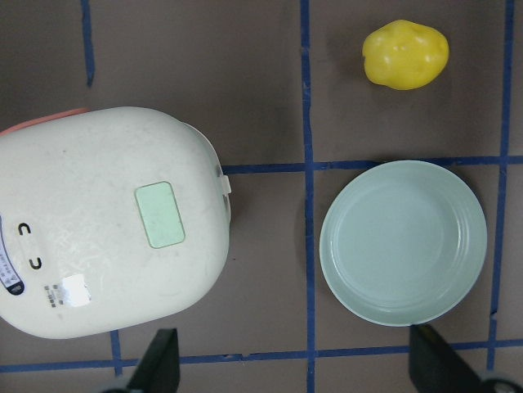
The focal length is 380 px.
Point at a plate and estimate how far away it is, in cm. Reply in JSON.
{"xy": [404, 235], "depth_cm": 46.1}
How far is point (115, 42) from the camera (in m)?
0.42
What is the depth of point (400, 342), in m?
0.49
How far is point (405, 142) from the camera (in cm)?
45.2
